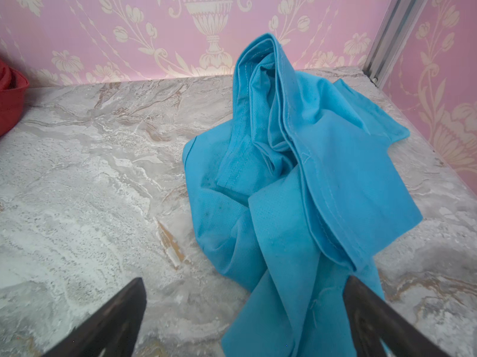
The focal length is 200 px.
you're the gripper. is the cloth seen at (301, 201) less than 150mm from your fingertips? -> Yes.
